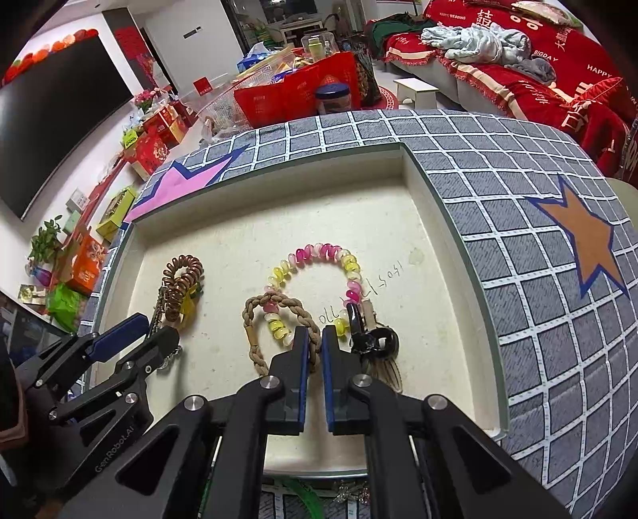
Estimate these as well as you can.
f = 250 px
**Question:** Calculate the distance from the spot at pixel x=225, y=379 to the spot at pixel x=270, y=243. (Unit: cm) Just the number.
**Answer:** 10.5

**Question:** I'm trying to figure out if the spot at pixel x=225, y=379 or the spot at pixel x=166, y=229 is closer to the camera. Which?
**Answer:** spot at pixel x=225, y=379

**Question:** What distance is there between the spot at pixel x=166, y=229 and the spot at pixel x=302, y=236 (cm)? Just the number.
**Answer:** 15.5

